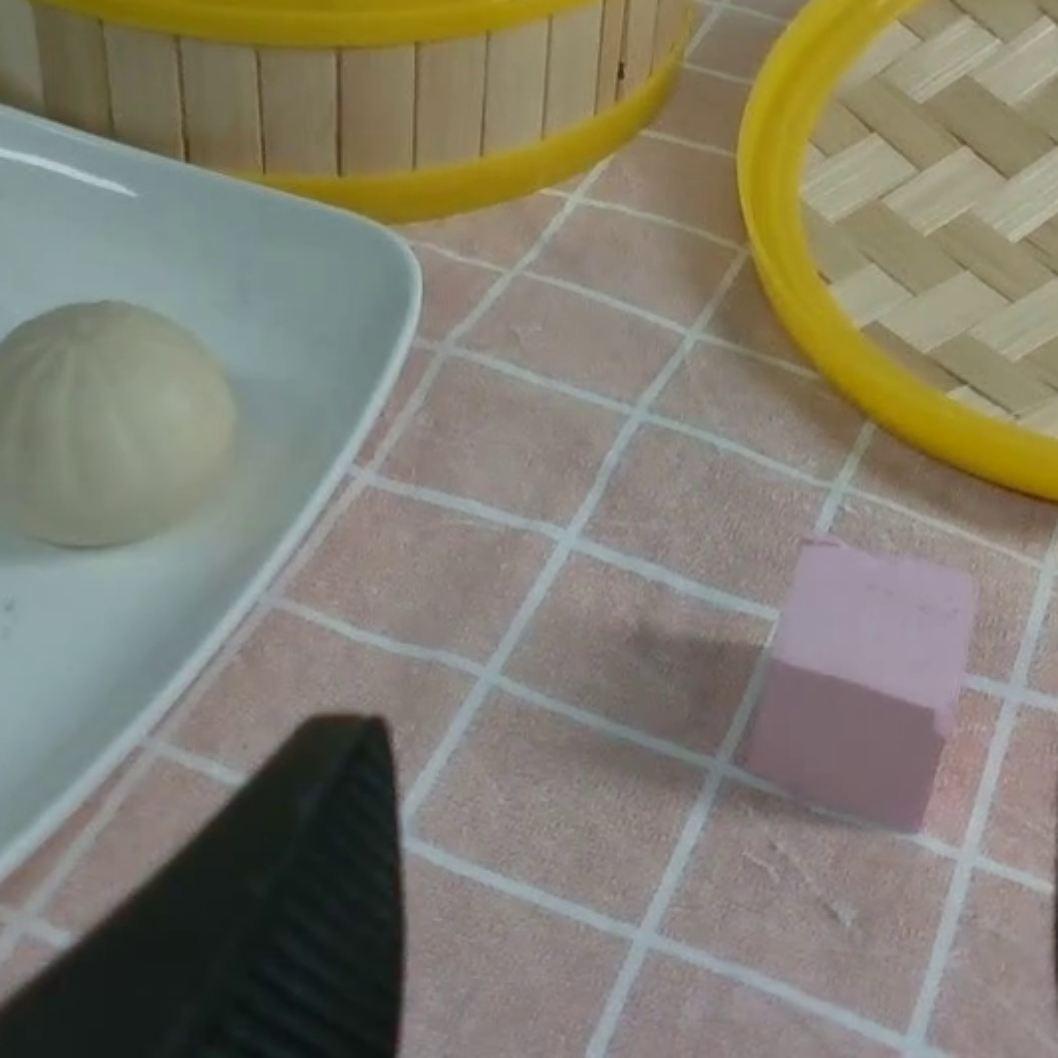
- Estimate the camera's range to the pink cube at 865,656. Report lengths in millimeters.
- 320 millimeters
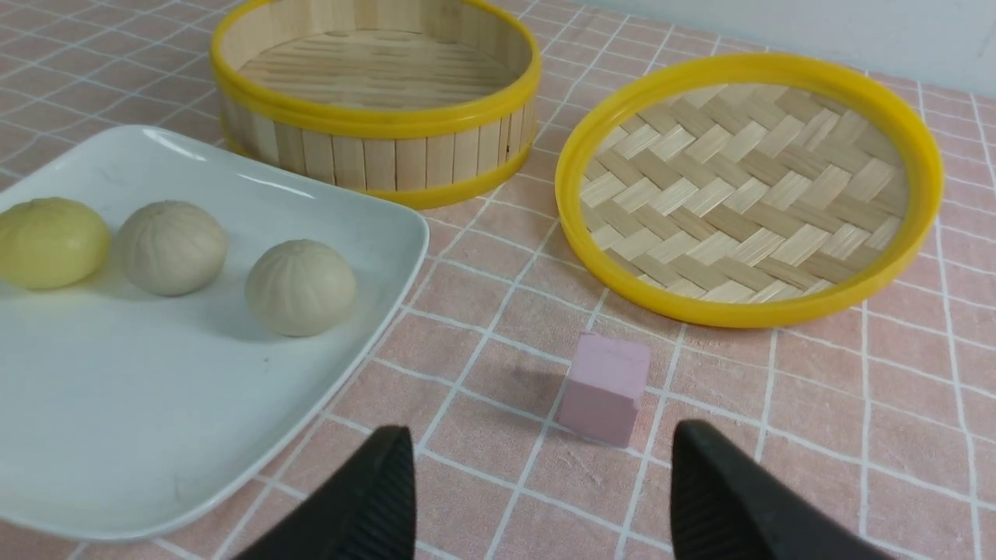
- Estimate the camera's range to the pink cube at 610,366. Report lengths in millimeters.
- 321 millimeters
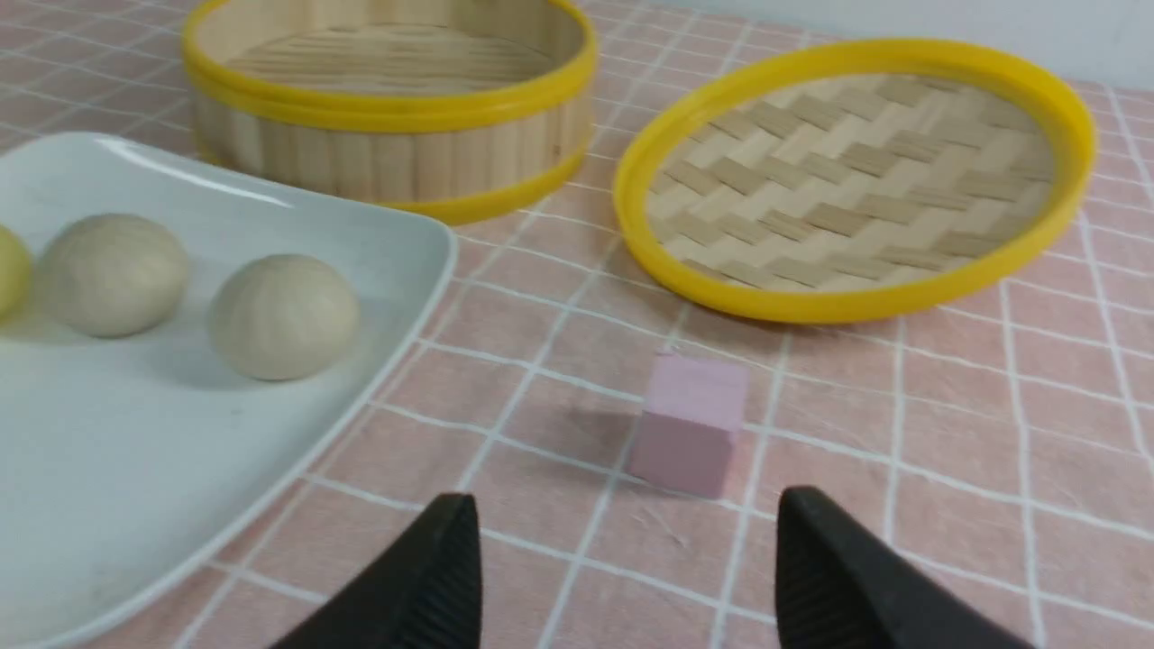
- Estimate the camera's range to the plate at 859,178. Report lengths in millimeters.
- 431 millimeters
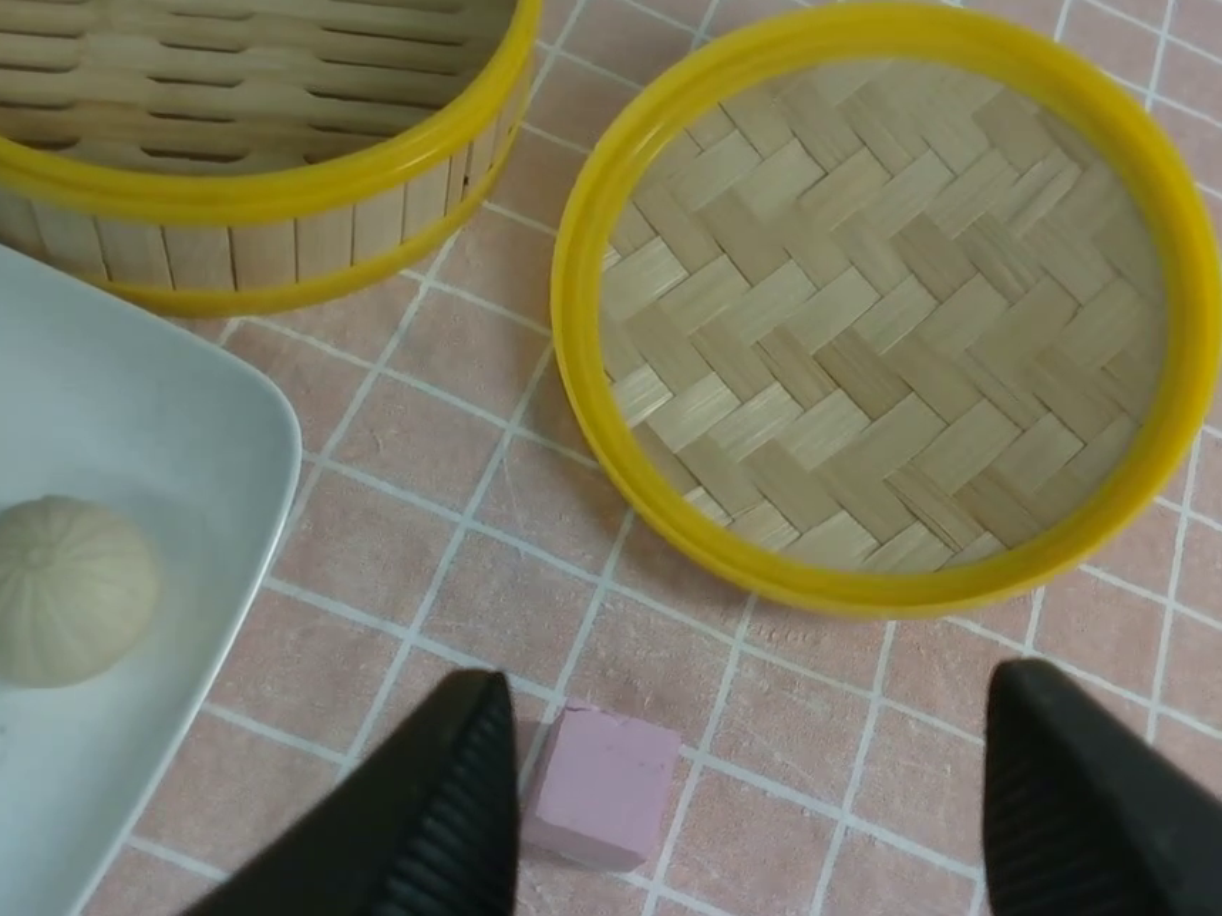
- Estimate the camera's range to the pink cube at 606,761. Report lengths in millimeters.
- 360 millimeters
